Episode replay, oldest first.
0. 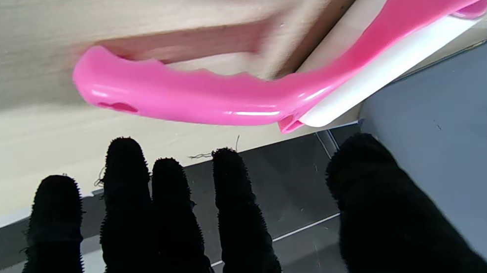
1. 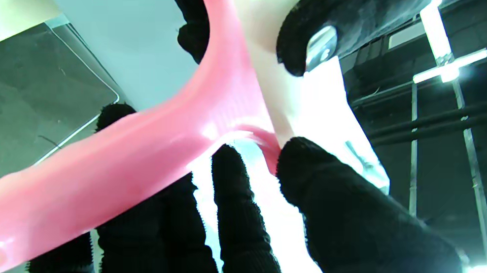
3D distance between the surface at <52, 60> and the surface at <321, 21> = 498 mm
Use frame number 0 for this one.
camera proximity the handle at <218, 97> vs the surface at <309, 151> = the handle at <218, 97>
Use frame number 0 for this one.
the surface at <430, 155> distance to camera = 312 mm
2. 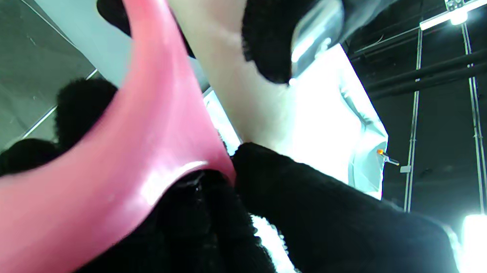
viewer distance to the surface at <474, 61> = 2947 mm
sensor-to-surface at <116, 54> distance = 255 mm
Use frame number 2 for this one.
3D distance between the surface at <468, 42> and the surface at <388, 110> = 1073 mm
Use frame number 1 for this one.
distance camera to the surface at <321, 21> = 94 mm
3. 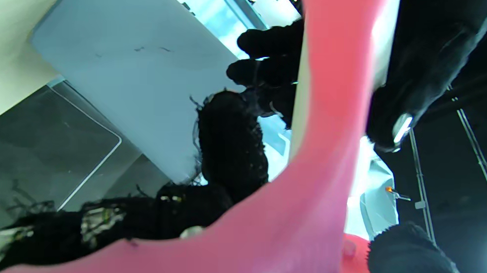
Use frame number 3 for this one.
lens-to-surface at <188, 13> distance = 309 mm
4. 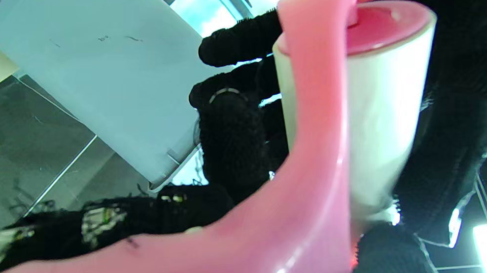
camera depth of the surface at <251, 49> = 151 mm
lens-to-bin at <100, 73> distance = 273 mm
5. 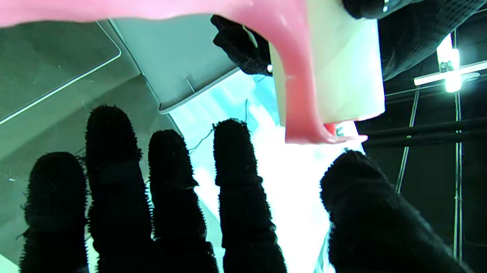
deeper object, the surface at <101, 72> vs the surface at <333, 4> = the surface at <101, 72>
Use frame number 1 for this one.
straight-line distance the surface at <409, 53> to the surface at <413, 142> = 1445 mm
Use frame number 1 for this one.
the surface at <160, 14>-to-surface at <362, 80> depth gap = 3772 mm
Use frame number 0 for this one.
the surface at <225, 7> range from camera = 118 mm
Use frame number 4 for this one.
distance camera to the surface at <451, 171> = 97 mm
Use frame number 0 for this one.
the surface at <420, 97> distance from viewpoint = 323 mm
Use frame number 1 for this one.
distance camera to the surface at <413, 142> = 3069 mm
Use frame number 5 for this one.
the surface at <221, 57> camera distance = 320 mm
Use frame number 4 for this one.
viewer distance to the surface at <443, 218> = 92 mm
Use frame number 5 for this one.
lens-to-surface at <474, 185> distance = 2695 mm
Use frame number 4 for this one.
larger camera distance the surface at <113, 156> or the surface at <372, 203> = the surface at <113, 156>
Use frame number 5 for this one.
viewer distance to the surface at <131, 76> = 508 mm
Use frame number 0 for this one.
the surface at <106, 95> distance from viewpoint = 106 mm
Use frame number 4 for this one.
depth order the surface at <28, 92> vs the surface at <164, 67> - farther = the surface at <28, 92>
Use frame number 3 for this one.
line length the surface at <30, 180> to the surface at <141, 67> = 280 mm
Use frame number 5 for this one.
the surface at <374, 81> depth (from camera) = 116 mm
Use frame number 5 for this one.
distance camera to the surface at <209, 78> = 322 mm
